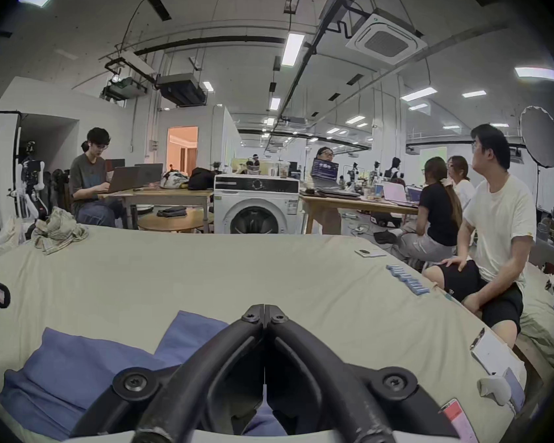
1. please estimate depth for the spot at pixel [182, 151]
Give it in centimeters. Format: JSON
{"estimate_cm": 560.8}
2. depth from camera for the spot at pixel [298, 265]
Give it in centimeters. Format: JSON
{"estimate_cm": 64.3}
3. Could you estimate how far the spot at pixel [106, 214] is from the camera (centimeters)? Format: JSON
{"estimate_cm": 110.0}
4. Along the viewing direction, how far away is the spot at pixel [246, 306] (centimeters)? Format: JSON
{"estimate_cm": 40.7}
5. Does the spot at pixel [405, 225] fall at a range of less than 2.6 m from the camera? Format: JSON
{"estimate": true}
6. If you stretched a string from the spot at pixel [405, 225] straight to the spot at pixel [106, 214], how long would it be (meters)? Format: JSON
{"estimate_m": 2.503}
